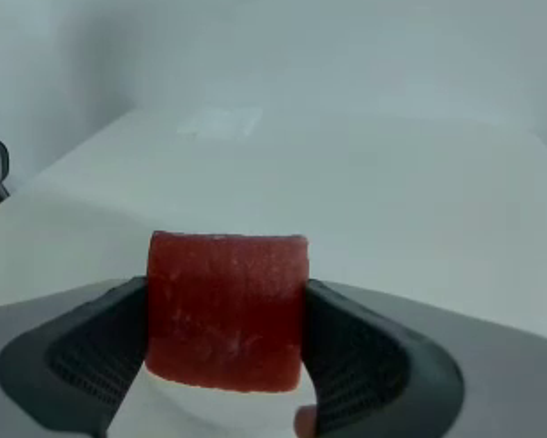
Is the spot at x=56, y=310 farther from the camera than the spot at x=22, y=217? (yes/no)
No.
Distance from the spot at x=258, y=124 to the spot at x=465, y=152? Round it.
~30 centimetres.
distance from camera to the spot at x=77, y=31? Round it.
~40 centimetres.
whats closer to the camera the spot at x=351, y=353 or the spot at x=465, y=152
The spot at x=351, y=353.
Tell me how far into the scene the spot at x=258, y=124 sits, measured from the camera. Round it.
~40 centimetres.
